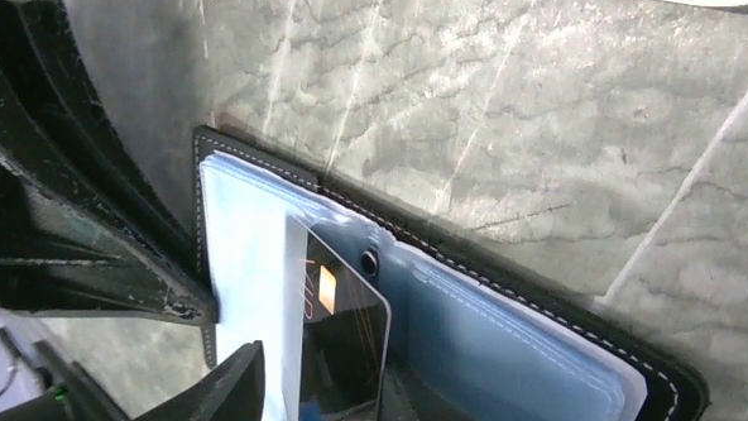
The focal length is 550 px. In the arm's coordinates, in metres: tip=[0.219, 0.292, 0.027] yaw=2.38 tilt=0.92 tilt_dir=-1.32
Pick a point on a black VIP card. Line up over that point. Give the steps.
Black VIP card: at (346, 309)
Going straight down, the gripper lands at: (335, 348)
Offset right in the image ≈ 0.004 m
Offset up in the image ≈ 0.013 m
Image right, in the arm's axes = (cos(yaw), sin(yaw)) = (cos(2.38), sin(2.38)) = (-0.724, 0.690)
Image up, in the arm's axes = (-sin(yaw), cos(yaw)) = (-0.690, -0.724)
Move = offset right × image right + offset up × image up = 0.004 × (-0.724, 0.690) + 0.013 × (-0.690, -0.724) = (-0.012, -0.007) m
Target = tip + move = (0.219, 0.292) + (-0.012, -0.007) = (0.207, 0.285) m
Length of the move = √((-0.012)² + (-0.007)²) = 0.014 m
Lined up to begin with (within 0.02 m)? 0.014 < 0.02, so yes
